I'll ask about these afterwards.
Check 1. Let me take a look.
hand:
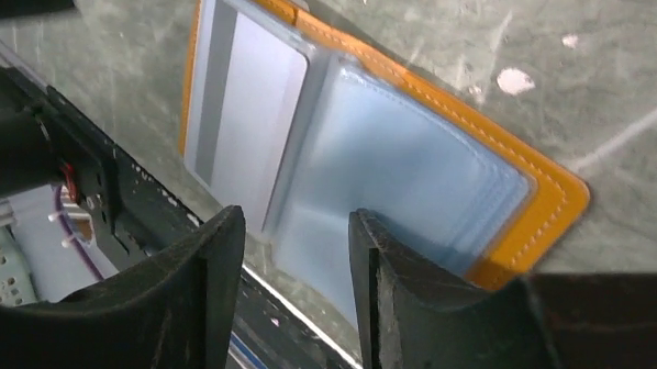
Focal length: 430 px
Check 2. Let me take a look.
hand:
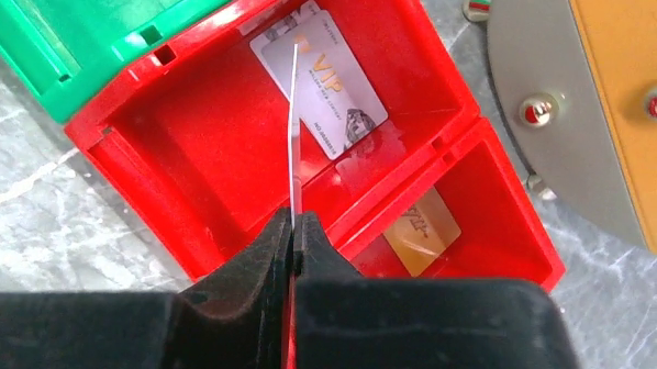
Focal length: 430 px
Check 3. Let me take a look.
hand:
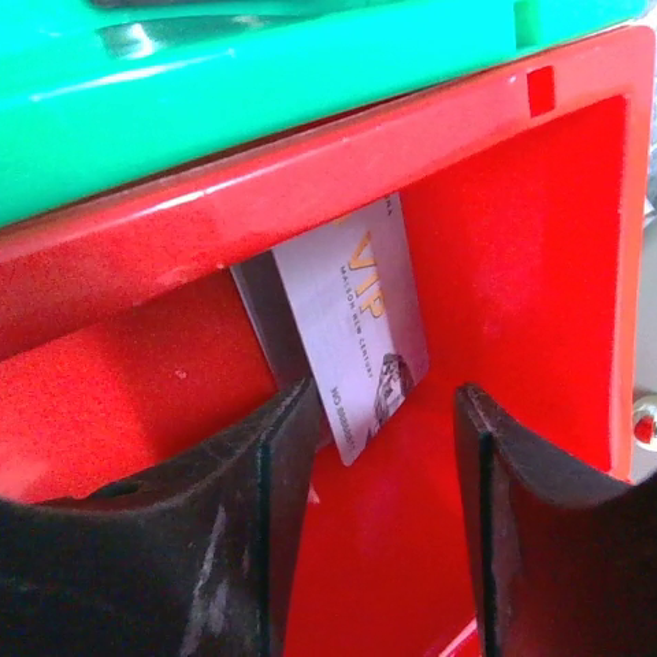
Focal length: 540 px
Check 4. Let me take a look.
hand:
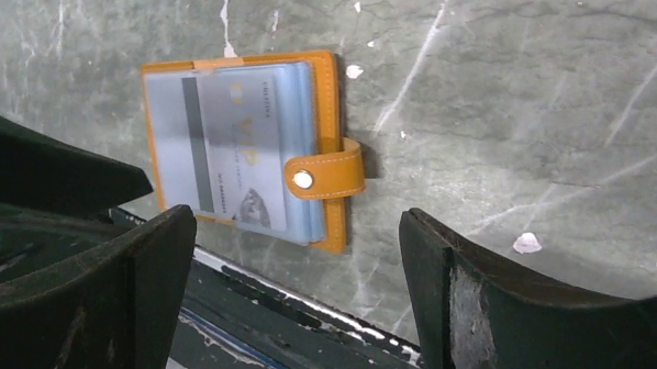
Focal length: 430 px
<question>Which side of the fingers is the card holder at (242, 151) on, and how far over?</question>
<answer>Roughly 37 mm left for the card holder at (242, 151).</answer>
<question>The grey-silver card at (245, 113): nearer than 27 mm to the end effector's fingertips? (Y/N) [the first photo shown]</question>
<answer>N</answer>
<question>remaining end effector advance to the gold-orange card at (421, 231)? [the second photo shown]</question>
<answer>Around 80 mm forward.</answer>
